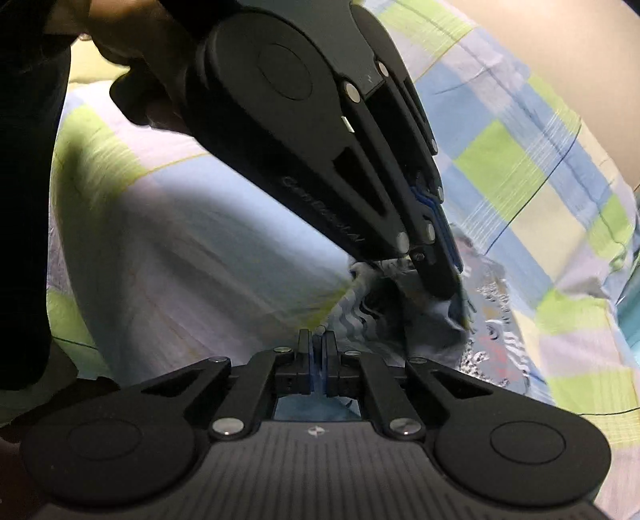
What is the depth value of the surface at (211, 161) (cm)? 25.0
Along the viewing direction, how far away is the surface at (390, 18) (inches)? 17.8
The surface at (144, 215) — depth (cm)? 17.8
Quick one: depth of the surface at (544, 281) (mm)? 510
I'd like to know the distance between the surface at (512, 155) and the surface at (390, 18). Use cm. 38.4
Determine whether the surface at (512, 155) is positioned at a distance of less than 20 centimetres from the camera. No.
